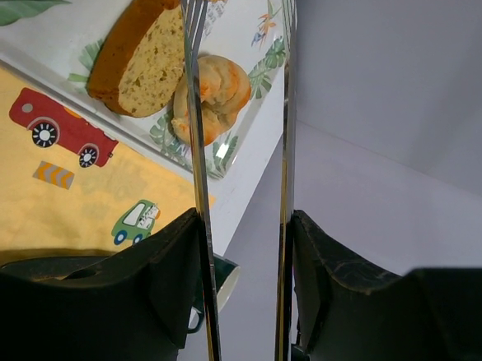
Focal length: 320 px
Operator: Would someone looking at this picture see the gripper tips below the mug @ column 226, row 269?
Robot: No.
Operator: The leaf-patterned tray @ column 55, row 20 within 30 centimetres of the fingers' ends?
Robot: yes
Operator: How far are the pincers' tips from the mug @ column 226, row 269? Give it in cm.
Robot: Close to 31.9 centimetres.
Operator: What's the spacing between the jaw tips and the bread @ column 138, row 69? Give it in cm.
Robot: I estimate 16.2 centimetres.
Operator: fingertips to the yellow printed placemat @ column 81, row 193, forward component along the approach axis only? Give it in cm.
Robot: I'd say 8.6 centimetres.
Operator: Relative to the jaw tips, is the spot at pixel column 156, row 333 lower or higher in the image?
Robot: In the image, the spot at pixel column 156, row 333 appears lower than the jaw tips.
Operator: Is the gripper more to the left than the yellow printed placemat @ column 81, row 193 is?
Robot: no
